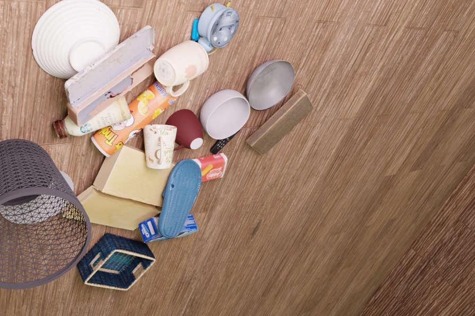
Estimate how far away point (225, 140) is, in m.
1.351
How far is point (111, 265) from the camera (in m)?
1.381
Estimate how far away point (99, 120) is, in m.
1.017
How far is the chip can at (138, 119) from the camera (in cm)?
110.7
